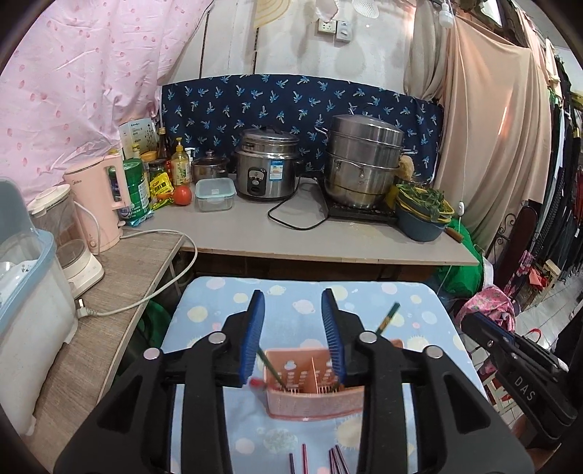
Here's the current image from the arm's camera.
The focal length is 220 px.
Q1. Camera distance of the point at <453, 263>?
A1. 65.2 centimeters or so.

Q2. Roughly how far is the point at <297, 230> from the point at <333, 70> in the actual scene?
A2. ~86.6 centimeters

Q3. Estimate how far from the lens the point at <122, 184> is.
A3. Roughly 46.1 centimeters.

